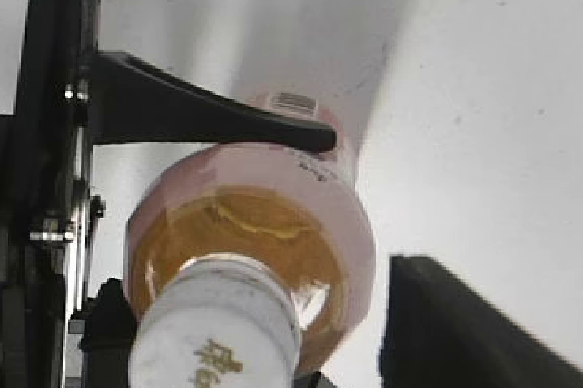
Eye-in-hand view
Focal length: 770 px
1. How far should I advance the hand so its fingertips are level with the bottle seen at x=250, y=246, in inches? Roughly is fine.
2 inches along the approach axis.
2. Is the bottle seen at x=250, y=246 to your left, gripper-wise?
no
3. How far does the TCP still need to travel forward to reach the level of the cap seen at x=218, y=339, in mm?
6 millimetres in the pointing direction.
